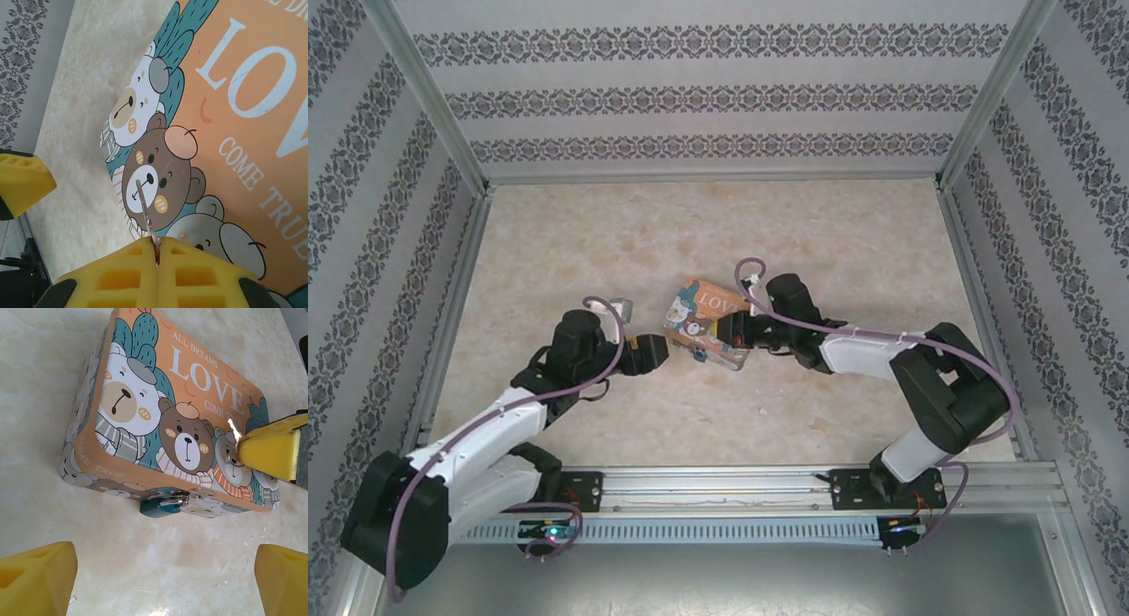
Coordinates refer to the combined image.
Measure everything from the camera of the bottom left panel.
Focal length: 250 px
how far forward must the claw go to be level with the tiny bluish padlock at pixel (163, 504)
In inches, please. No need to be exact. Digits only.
4
